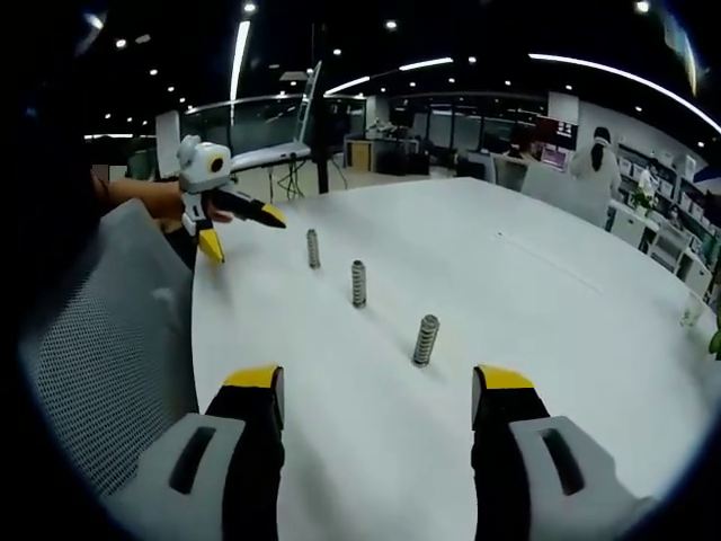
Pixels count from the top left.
**What distance is the point at (295, 240) from the camera at?
A. 0.44 meters
B. 0.26 meters
C. 0.09 meters
D. 0.15 meters**
A. 0.44 meters

**The point at (410, 144) and the point at (400, 142): distance?
A. 0.23 meters
B. 0.41 meters**
A. 0.23 meters

**Could you figure out which of the point at (429, 131) and the point at (380, 402) is farther away?
A. the point at (429, 131)
B. the point at (380, 402)**
A. the point at (429, 131)

**Tell me the distance between the camera and the point at (400, 142).
A. 4.63 meters
B. 6.87 meters
C. 3.12 meters
D. 2.10 meters**
A. 4.63 meters

**Say the depth of the point at (354, 118).
A. 10.35 meters
B. 14.87 meters
C. 5.01 meters
D. 7.20 meters**
C. 5.01 meters

